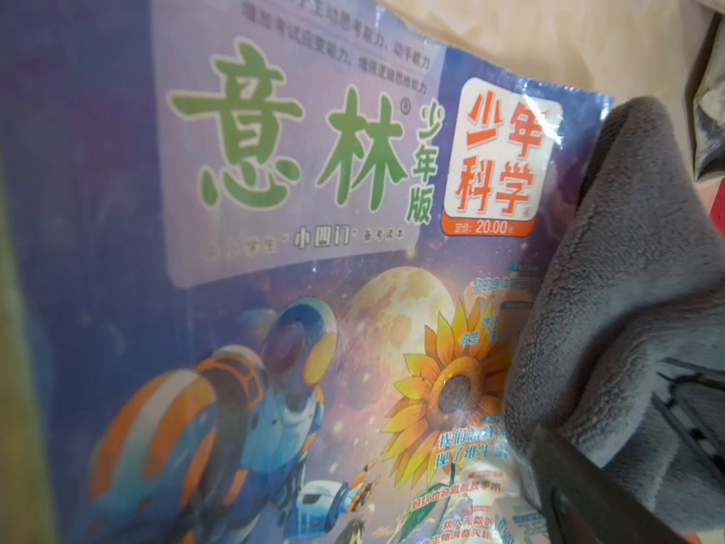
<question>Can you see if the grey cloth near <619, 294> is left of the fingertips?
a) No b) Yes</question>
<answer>a</answer>
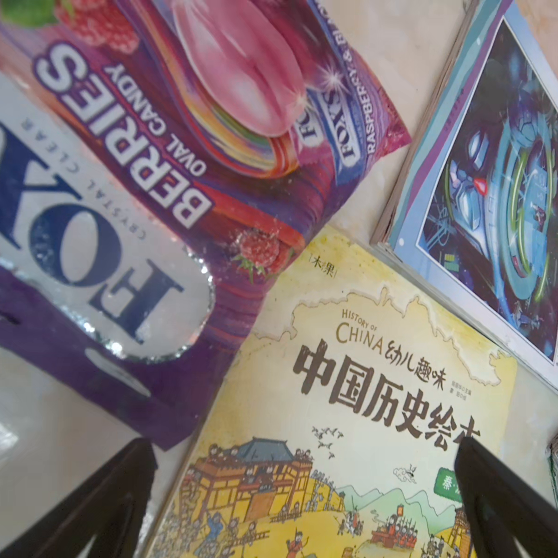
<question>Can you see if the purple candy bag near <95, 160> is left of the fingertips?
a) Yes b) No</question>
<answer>a</answer>
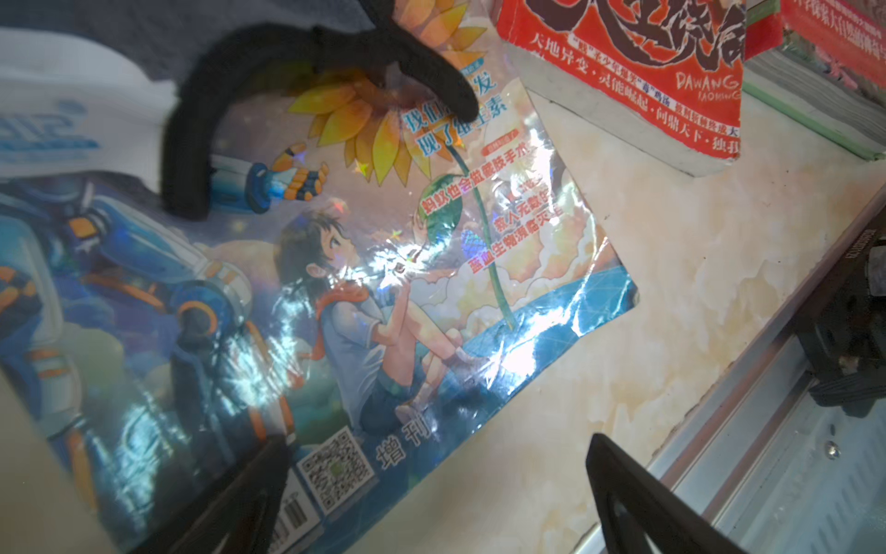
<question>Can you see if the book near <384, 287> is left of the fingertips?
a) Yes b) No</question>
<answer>a</answer>
